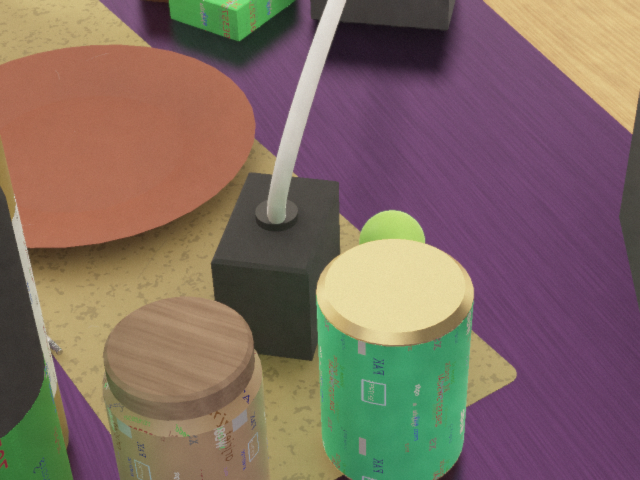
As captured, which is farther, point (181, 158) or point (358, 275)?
point (181, 158)

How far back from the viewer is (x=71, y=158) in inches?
33.50

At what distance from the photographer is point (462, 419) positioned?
0.623 m

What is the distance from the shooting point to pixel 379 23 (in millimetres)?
983

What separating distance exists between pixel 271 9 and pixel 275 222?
367 millimetres

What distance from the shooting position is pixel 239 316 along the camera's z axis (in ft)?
1.797

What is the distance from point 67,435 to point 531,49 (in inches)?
19.16

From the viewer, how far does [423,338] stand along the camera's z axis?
559 mm

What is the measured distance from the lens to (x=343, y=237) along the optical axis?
784 mm

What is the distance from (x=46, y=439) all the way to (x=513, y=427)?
0.272 meters

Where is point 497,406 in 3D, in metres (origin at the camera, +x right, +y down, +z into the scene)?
(0.096, 0.090, 0.671)

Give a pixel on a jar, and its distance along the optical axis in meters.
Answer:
(185, 394), 0.512 meters

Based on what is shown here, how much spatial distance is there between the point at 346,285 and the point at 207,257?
0.677ft

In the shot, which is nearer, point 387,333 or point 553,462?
point 387,333

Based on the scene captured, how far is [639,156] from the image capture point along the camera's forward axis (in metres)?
0.566

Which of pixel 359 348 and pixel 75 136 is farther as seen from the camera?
pixel 75 136

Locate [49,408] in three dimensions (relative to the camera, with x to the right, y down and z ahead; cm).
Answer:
(-10.6, 6.6, 48.8)

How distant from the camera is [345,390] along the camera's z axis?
58.9cm
